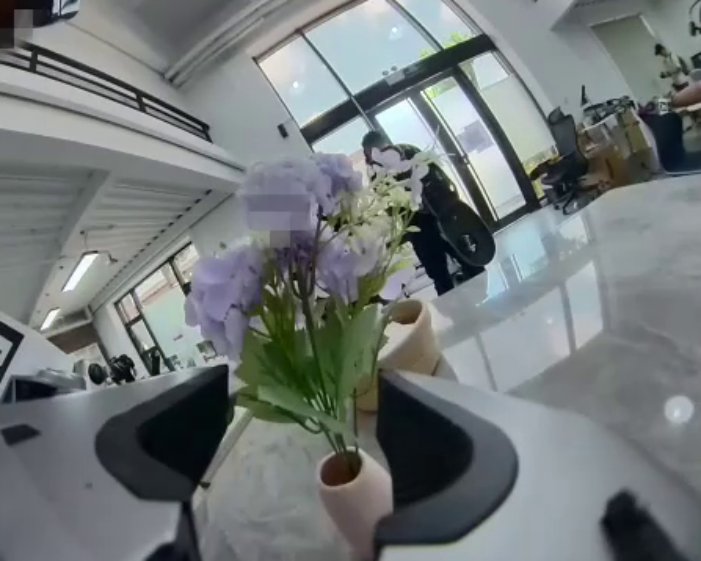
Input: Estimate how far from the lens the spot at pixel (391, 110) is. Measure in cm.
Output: Roughly 324.1 centimetres from the viewpoint.
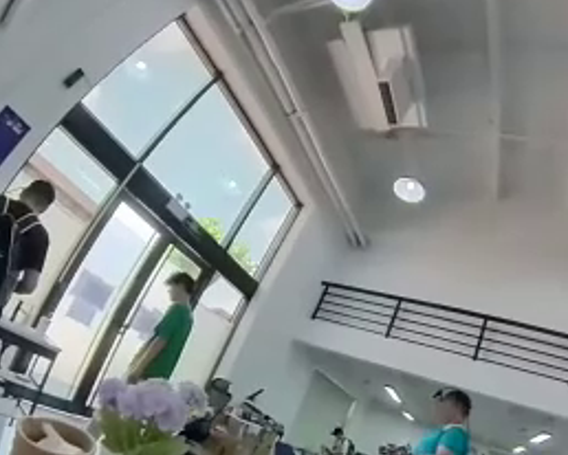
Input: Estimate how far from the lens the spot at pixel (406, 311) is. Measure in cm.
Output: Roughly 564.9 centimetres from the viewpoint.
